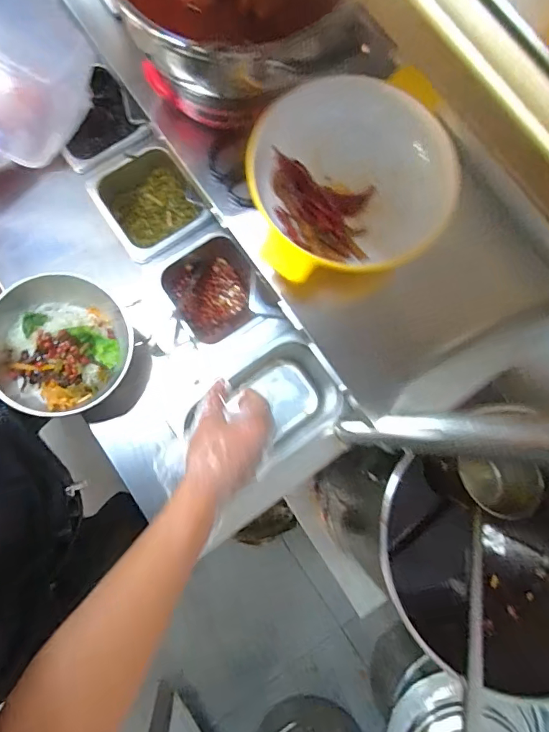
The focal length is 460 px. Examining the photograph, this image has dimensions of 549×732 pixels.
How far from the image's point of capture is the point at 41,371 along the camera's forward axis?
1.907ft

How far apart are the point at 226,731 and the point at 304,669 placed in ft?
0.842

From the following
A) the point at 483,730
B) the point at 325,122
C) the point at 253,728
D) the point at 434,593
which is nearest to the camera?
the point at 325,122

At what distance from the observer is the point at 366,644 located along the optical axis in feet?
4.375

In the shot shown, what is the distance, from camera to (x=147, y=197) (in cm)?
79.0

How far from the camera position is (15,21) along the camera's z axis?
54.4cm

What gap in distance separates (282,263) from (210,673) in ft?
4.545

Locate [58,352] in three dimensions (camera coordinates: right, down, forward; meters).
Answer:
(-0.290, -0.019, 0.588)

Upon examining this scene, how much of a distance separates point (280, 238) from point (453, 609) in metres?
0.766

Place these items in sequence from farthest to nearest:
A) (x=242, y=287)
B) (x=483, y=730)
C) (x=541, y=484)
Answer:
(x=483, y=730)
(x=242, y=287)
(x=541, y=484)

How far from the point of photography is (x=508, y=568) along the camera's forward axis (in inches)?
33.43

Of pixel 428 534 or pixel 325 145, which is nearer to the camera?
pixel 325 145

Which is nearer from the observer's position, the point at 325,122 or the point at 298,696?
the point at 325,122

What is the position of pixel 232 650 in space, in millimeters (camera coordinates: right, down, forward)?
(-132, 834, 1403)

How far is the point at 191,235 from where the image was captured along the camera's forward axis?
0.722 m

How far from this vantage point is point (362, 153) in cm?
51.4

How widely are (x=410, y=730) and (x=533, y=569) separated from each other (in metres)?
0.637

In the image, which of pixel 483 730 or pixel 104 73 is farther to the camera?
pixel 483 730

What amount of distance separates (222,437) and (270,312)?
0.294 m

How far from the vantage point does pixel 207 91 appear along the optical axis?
470 mm

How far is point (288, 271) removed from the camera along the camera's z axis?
1.494ft

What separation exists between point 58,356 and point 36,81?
343 mm

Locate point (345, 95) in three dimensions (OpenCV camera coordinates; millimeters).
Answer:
(72, -285, 477)
